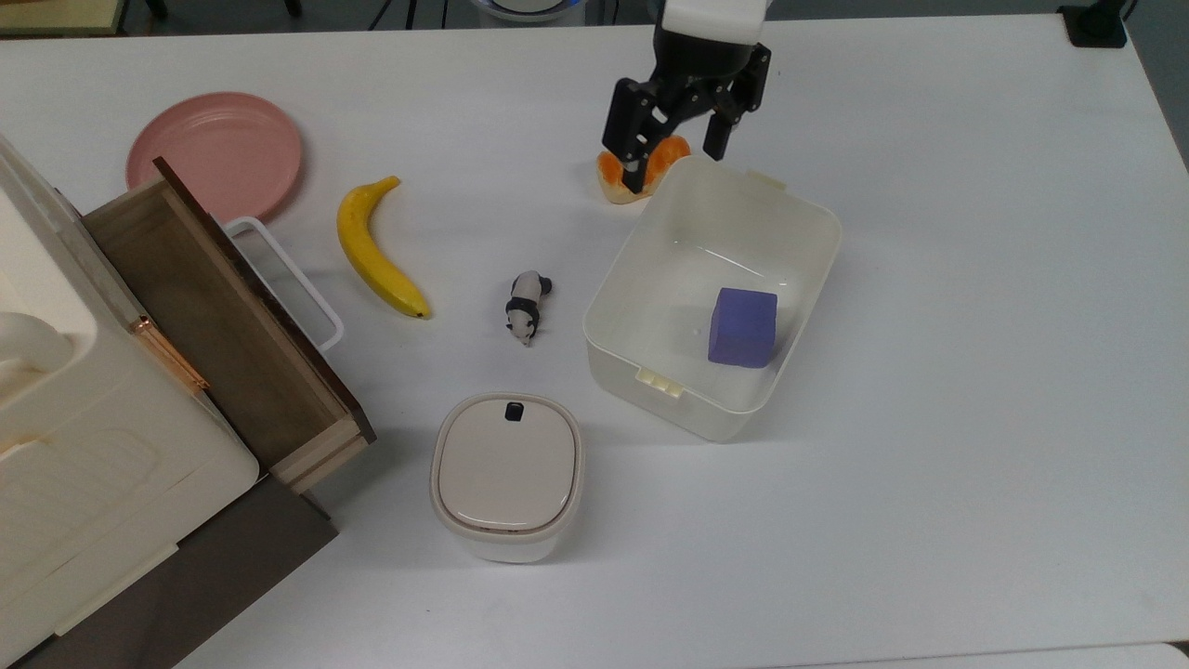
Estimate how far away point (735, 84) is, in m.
0.702
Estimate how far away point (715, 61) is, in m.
0.598
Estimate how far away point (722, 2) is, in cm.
51.9
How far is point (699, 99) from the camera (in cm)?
64.1
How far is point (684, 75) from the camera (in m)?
0.624
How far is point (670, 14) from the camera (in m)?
0.523
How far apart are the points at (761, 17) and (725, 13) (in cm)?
2.3
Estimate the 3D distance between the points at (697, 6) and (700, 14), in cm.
0.5
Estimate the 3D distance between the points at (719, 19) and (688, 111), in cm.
12.8
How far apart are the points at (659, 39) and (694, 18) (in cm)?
9.2
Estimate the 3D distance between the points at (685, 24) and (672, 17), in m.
0.009
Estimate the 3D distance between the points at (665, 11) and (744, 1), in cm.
5.0
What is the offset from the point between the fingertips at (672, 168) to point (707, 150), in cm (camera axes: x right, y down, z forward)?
3.3, -2.0, 1.8
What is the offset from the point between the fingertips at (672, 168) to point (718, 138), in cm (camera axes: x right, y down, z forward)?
4.0, -2.6, -0.1
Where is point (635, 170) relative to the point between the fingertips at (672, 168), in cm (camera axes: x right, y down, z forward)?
-3.4, 1.0, -4.1
